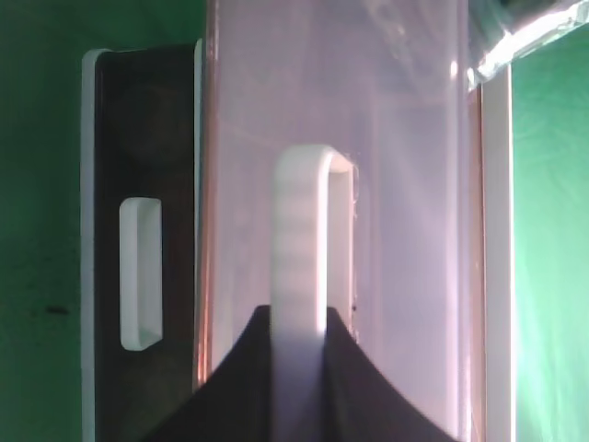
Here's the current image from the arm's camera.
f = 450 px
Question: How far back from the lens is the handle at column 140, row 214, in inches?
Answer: The camera is 11 inches from the handle at column 140, row 214.

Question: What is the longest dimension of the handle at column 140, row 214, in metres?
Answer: Roughly 0.10 metres at its longest.

